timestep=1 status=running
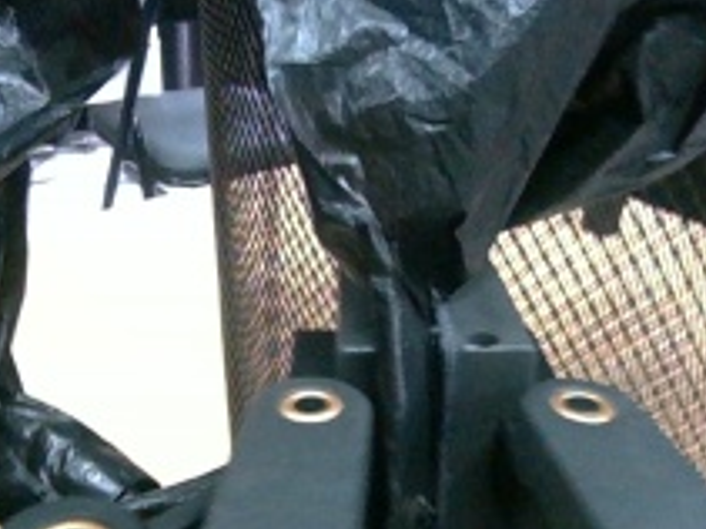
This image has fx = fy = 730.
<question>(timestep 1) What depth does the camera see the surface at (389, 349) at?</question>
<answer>about 8.4 cm</answer>
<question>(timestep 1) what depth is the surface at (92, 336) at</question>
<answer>about 44.4 cm</answer>
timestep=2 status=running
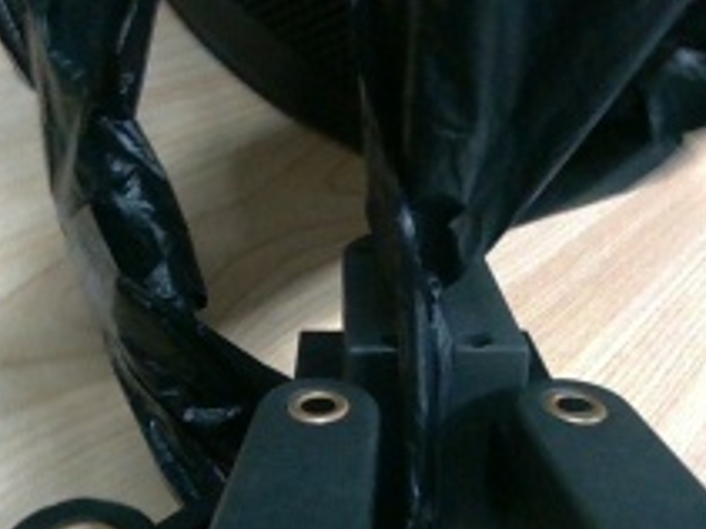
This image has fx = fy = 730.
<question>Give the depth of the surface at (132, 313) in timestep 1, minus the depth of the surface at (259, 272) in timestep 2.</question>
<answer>30.8 cm</answer>
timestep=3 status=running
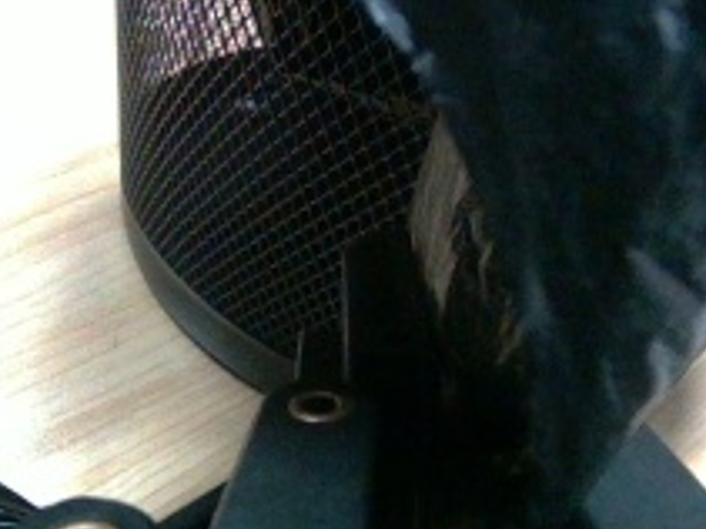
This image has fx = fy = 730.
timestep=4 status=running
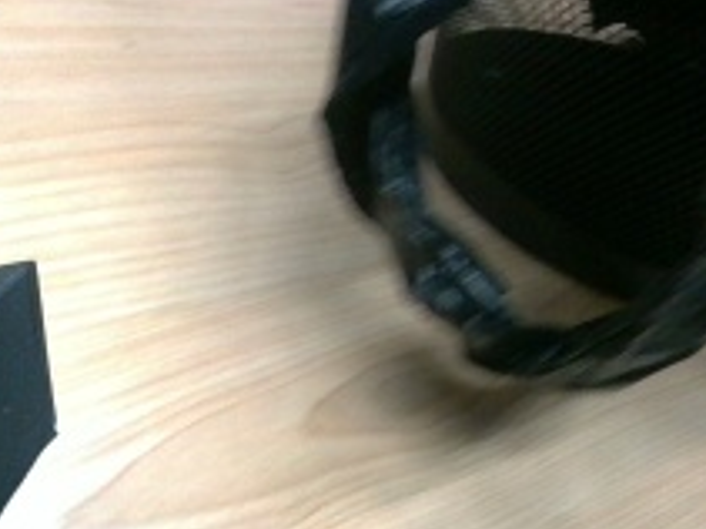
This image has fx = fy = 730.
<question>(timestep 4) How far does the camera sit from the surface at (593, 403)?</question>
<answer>about 19.7 cm</answer>
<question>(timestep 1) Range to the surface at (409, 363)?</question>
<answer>about 8.5 cm</answer>
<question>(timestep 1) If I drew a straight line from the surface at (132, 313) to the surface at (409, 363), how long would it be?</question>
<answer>about 41.3 cm</answer>
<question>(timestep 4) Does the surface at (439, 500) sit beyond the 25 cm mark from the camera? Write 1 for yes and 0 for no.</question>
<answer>0</answer>
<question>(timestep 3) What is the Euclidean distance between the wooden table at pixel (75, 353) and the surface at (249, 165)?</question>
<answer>about 7.2 cm</answer>
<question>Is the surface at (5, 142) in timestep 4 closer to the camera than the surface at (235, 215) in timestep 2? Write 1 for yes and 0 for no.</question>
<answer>0</answer>
